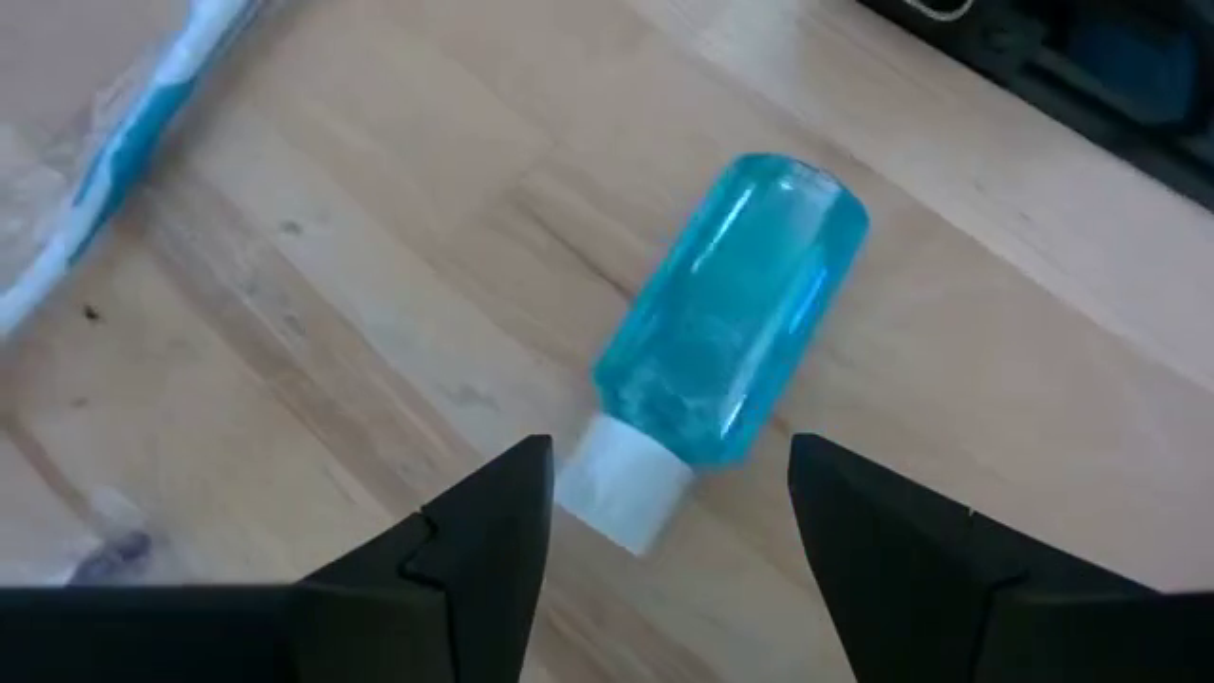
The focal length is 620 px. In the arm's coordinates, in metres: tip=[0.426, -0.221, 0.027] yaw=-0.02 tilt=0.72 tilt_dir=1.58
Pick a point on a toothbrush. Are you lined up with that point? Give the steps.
Toothbrush: pixel (200, 31)
Going straight down, the gripper lands at: (666, 465)
Offset right in the picture ~ -0.123 m
Offset up in the picture ~ 0.121 m
Picture right, in the arm's axes = (cos(yaw), sin(yaw)) = (cos(-0.02), sin(-0.02)) = (1.000, -0.020)
Picture up, in the arm's axes = (-sin(yaw), cos(yaw)) = (0.020, 1.000)
Move = offset right * picture right + offset up * picture up = -0.123 * (1.000, -0.020) + 0.121 * (0.020, 1.000) = (-0.121, 0.123) m
New position = tip + move = (0.426, -0.221) + (-0.121, 0.123) = (0.305, -0.098) m
Distance to move = sqrt((-0.121)**2 + 0.123**2) = 0.173 m
Lined up (within 0.02 m)? 0.173 >= 0.02, so no
